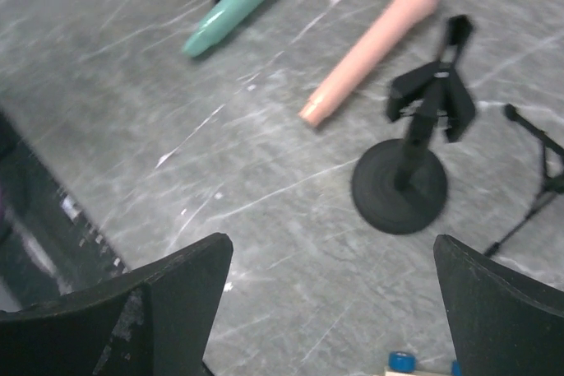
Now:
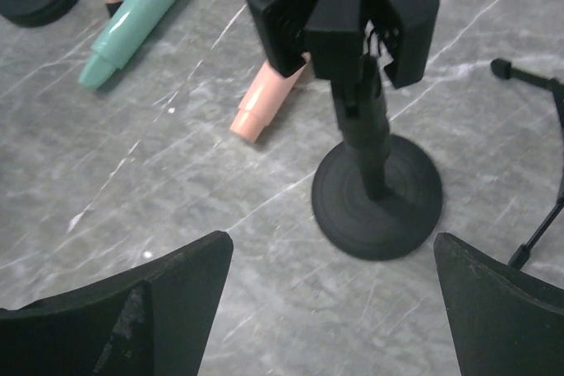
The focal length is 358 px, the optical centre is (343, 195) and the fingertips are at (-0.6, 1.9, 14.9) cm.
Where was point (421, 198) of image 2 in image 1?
[431, 195]
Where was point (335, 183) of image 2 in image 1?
[372, 172]
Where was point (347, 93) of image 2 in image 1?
[418, 132]
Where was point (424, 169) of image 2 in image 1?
[438, 175]
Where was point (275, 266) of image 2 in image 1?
[314, 223]
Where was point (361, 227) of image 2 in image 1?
[384, 207]
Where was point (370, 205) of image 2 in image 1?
[394, 192]
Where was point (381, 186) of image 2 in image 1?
[406, 182]
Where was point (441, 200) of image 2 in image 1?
[445, 199]
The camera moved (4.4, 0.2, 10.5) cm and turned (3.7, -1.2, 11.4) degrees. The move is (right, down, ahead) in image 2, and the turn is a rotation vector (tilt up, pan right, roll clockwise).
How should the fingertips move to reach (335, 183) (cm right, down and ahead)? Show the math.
Match in image 1: (372, 172)
Lens distortion: small
Without the rotation = (372, 172) rotated by (-3.7, 1.2, -11.4) degrees = (377, 189)
Parallax in x = 377 - 335 = 42 px
Pixels from centre = 377 - 343 = 34 px
Depth = (focal length · move right - pixels from centre · move ahead) / parallax = (358 · 4.4 - 34 · 10.5) / 42 = (1575.2 - 357) / 42 = 1218.2 / 42 = 29.0 cm
Right of the camera = (x - centre x) · depth / focal length = (335 - 343) · 29.0 / 358 = -0.6 cm
Down from the camera = (y - centre y) · depth / focal length = (183 - 195) · 29.0 / 358 = -1.0 cm
Offset = (right, down, depth) - fingertips = (-0.6, -1.0, 29.0) - (-0.6, 1.9, 14.9) = (0.0, -2.9, 14.1) cm
Between the fingers? no
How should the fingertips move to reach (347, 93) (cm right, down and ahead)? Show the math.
Match in image 1: (418, 132)
Lens distortion: small
Without the rotation = (418, 132) rotated by (-3.7, 1.2, -11.4) degrees = (413, 141)
Parallax in x = 413 - 347 = 66 px
Pixels from centre = 413 - 343 = 70 px
Depth = (focal length · move right - pixels from centre · move ahead) / parallax = (358 · 4.4 - 70 · 10.5) / 66 = (1575.2 - 735) / 66 = 840.2 / 66 = 12.7 cm
Right of the camera = (x - centre x) · depth / focal length = (347 - 343) · 12.7 / 358 = 0.1 cm
Down from the camera = (y - centre y) · depth / focal length = (93 - 195) · 12.7 / 358 = -3.6 cm
Offset = (right, down, depth) - fingertips = (0.1, -3.6, 12.7) - (-0.6, 1.9, 14.9) = (0.7, -5.5, -2.2) cm
Between the fingers? no
